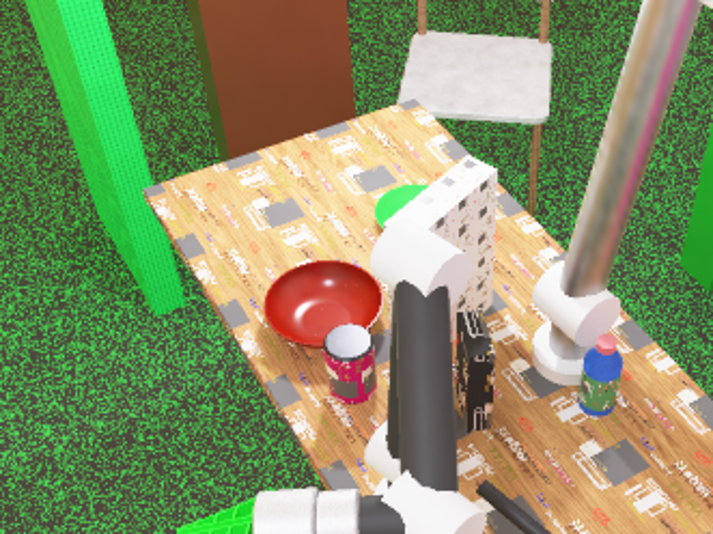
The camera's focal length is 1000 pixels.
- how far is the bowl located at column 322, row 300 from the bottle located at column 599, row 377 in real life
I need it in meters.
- 0.51 m
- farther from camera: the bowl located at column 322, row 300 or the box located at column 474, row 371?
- The bowl
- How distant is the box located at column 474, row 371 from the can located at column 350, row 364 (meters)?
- 0.19 m
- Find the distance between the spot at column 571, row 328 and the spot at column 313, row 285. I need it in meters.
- 0.48 m
